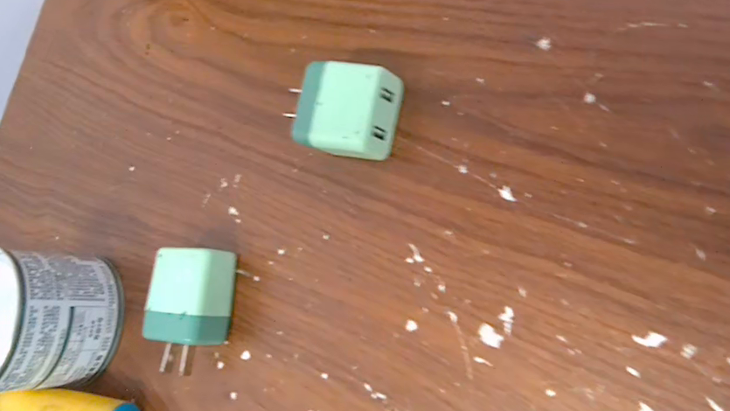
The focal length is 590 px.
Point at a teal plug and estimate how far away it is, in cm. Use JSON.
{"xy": [351, 94], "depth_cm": 30.0}
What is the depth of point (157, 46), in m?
0.44
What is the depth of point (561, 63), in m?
0.28
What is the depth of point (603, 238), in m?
0.25
